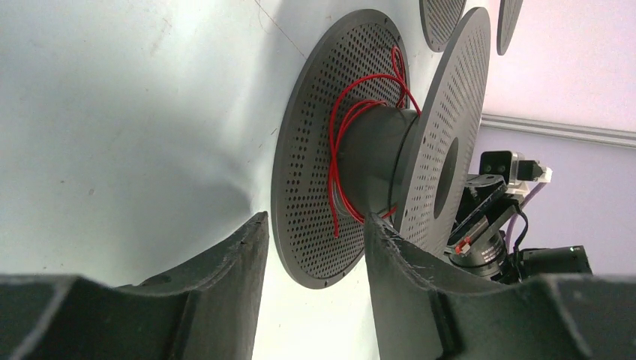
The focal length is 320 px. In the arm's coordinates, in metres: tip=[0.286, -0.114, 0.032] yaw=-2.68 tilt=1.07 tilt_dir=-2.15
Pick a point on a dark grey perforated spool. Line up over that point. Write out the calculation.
Dark grey perforated spool: pixel (349, 55)
Spot straight below the gripper: (271, 206)
Error right in the picture ~ 0.072 m
Error up in the picture ~ 0.069 m
Picture right, in the arm's axes = (cos(yaw), sin(yaw)) = (cos(-2.68), sin(-2.68)) = (-0.895, -0.445)
Picture up, in the arm's axes = (-sin(yaw), cos(yaw)) = (0.445, -0.895)
Move = error right * picture right + error up * picture up = 0.072 * (-0.895, -0.445) + 0.069 * (0.445, -0.895) = (-0.034, -0.094) m
New position = tip + move = (0.286, -0.114) + (-0.034, -0.094) = (0.252, -0.208) m
Distance to move = sqrt((-0.034)**2 + (-0.094)**2) = 0.100 m
Already lined up (within 0.02 m)? 0.100 >= 0.02, so no
